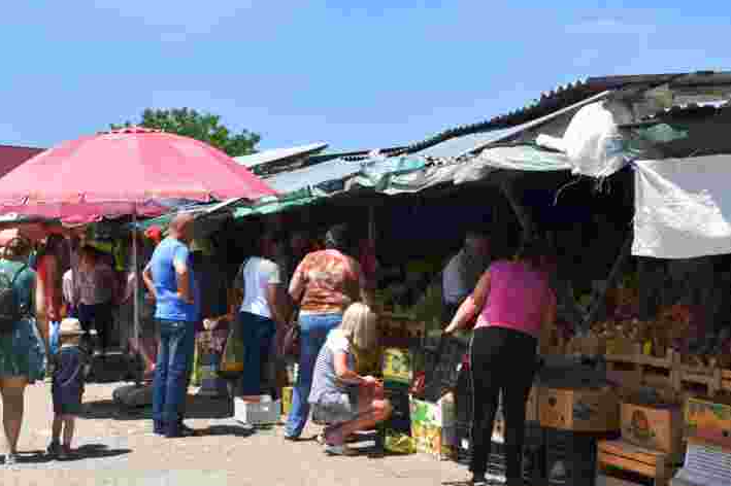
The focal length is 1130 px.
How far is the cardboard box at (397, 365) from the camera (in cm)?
944.5
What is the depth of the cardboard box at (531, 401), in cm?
789.5
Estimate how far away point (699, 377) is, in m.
7.137
